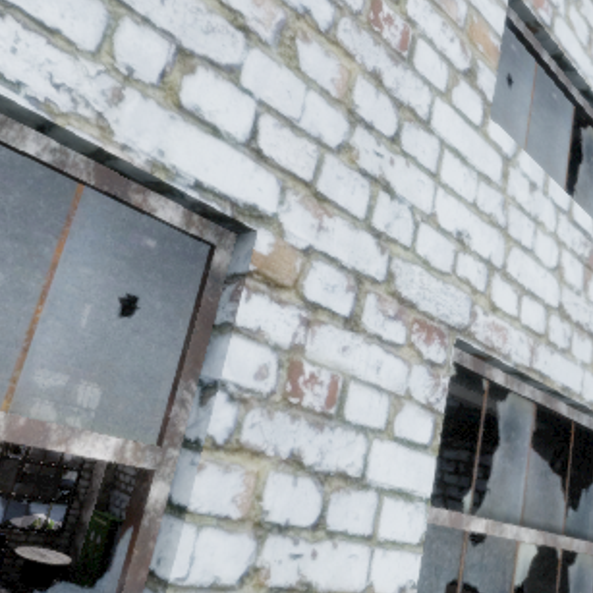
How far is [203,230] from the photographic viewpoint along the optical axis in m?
2.65

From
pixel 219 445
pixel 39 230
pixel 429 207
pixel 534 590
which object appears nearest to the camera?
pixel 219 445

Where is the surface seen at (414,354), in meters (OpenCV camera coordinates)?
(0.63, 0.31, 3.43)

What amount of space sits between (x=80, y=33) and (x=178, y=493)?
5.81ft

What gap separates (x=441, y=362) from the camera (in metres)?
3.60

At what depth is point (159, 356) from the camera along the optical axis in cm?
2144

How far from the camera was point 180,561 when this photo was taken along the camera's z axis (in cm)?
236

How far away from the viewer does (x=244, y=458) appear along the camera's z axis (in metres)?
2.59

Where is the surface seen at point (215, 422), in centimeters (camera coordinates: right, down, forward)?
(-34, 50, 249)

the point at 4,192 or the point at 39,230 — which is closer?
the point at 4,192

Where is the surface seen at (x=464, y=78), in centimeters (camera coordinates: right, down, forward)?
(103, -137, 387)

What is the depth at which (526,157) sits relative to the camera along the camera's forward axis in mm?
4396

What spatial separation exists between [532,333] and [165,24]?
10.5 feet

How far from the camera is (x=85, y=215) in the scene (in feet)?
9.69

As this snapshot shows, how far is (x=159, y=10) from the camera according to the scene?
92.3 inches

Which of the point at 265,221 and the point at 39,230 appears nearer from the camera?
the point at 265,221

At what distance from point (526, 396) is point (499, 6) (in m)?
2.72

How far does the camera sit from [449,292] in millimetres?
3681

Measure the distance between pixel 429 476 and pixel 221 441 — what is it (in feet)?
4.85

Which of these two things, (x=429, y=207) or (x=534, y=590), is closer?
(x=429, y=207)

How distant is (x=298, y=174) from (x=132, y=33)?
959mm

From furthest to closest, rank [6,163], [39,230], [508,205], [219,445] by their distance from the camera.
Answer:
1. [39,230]
2. [508,205]
3. [6,163]
4. [219,445]

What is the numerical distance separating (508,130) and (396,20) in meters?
5.45
